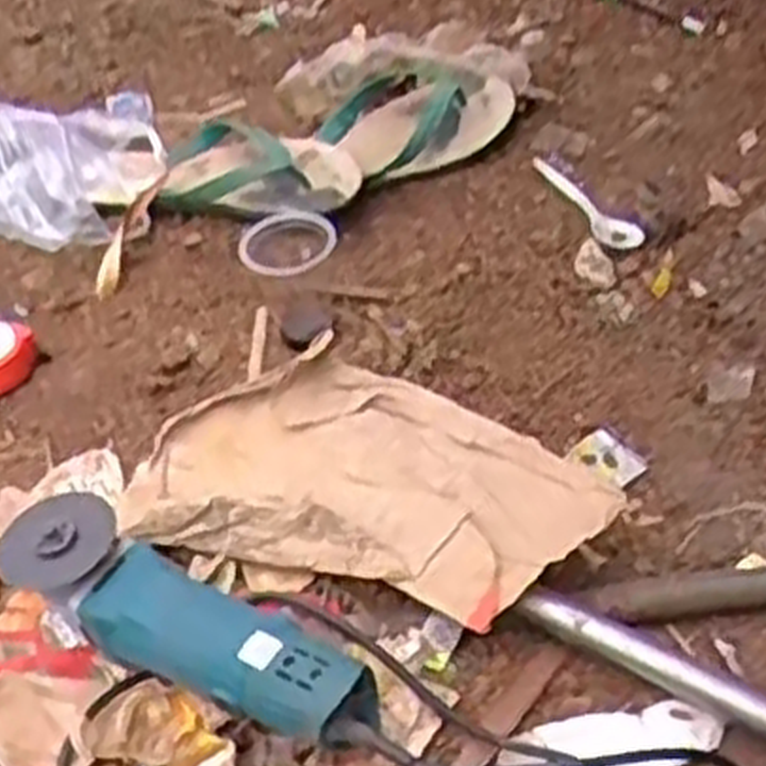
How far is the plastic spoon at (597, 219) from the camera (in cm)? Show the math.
Edge pixels: (532, 164), (644, 244)
Real span across the line of sight ≈ 12.1 cm
Span in pixels = √((644 − 532)² + (244 − 164)²) = 138 px
Focal length ≈ 1240 px
Depth = focal length × real span ÷ span in pixels = 1240 × 12.1 ÷ 138 = 108.7 cm
